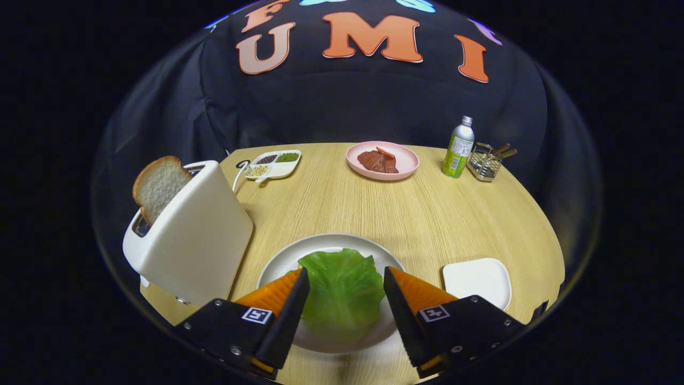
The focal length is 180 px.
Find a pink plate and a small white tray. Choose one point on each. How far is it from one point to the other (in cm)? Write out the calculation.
Pink plate: at (407, 158), depth ≈ 49.4 cm
Small white tray: at (281, 169), depth ≈ 45.4 cm
Gap across the image ≈ 36.6 cm
Depth gap = 49.4 − 45.4 = 4.0 cm
Distance = √(gap across the image² + depth gap²) = √(36.6² + 4.0²) = 36.8 cm
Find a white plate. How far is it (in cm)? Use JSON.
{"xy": [324, 242], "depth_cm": 26.0}
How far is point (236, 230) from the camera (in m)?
0.231
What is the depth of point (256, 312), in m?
0.063
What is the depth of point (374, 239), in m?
0.290
